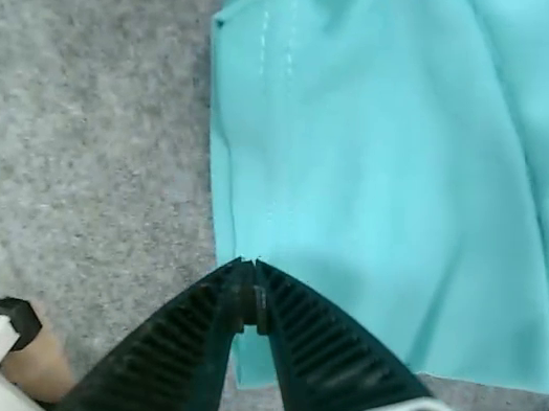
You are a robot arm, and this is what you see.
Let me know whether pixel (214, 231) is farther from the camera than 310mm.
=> no
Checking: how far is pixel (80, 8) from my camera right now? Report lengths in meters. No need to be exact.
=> around 0.12m
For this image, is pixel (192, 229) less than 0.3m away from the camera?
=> yes
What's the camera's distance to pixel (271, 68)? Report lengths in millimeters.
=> around 120mm
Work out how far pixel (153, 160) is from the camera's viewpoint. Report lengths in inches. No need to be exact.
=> around 5in
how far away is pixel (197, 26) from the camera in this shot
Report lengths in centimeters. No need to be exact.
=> around 12cm
